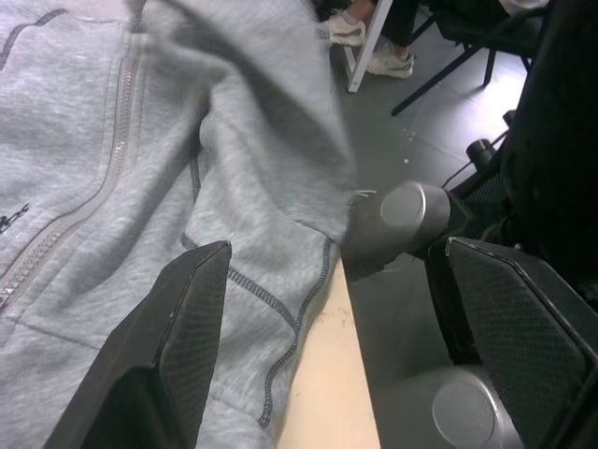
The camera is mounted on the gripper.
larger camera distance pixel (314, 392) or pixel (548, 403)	Pixel (314, 392).
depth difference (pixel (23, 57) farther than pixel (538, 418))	167 millimetres.
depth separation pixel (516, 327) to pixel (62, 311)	86 millimetres.
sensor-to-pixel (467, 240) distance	98 millimetres.
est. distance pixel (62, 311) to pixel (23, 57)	179 millimetres.
